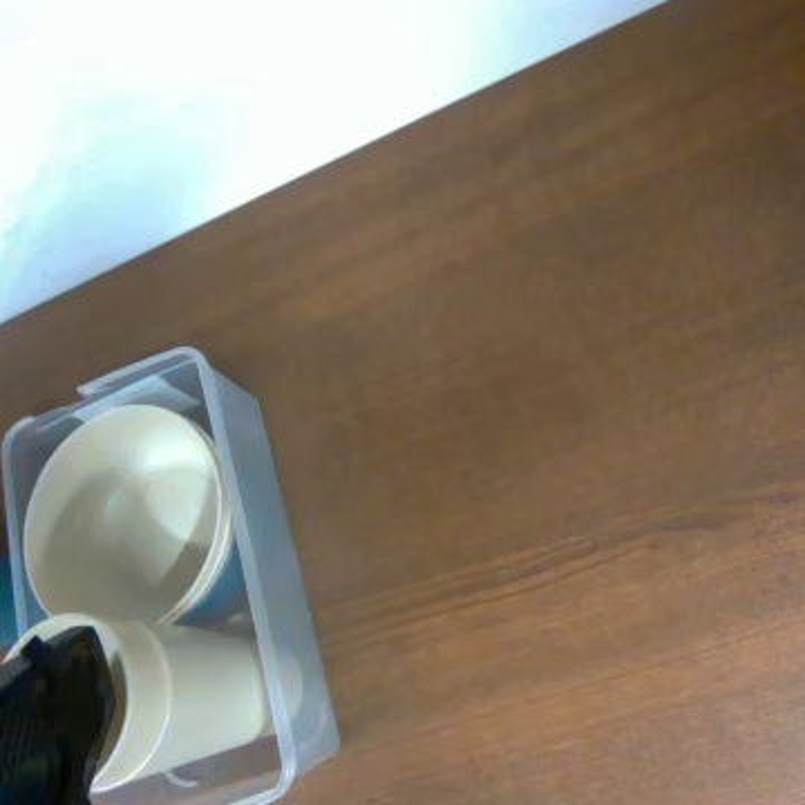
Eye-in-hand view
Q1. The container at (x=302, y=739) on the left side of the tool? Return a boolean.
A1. True

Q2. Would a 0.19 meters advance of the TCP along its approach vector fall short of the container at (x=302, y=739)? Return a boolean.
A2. True

